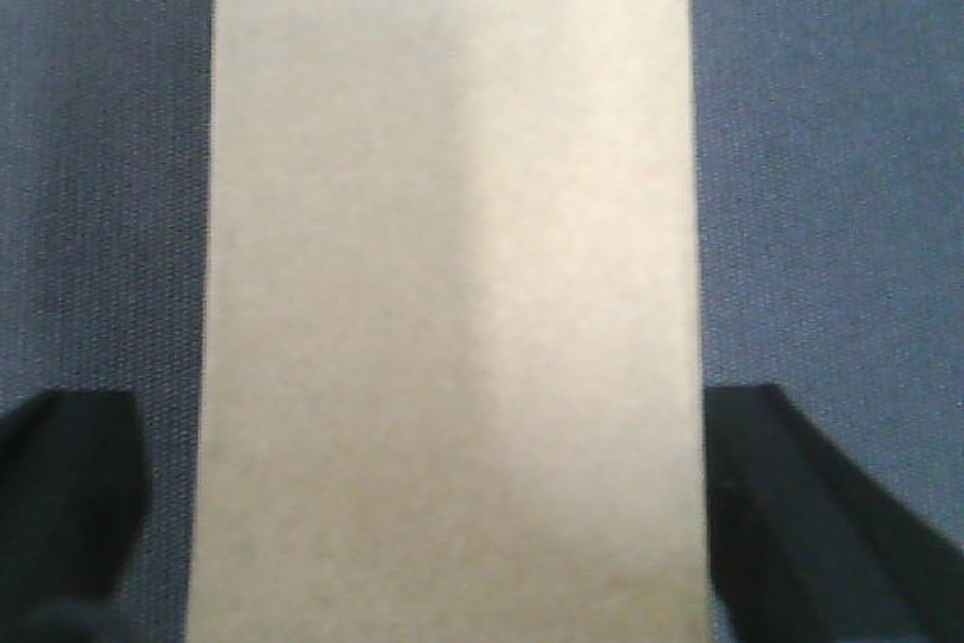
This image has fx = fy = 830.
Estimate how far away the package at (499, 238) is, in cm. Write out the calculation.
Real size ≈ 4.8 cm
Opposite edges: (208, 238), (695, 238)
Apparent size = 695 − 208 = 487 px
Depth = focal length × real size ÷ apparent size = 830 × 4.8 ÷ 487 = 8.2 cm
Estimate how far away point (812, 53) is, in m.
0.262
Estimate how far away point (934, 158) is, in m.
0.260
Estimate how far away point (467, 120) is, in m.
0.084
